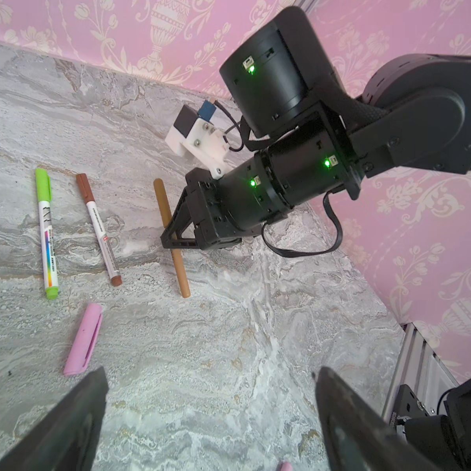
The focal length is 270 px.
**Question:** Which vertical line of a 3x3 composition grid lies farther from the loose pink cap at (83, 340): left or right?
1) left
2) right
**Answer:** 2)

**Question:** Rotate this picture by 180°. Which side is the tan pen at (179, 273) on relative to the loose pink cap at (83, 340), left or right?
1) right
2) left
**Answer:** 2)

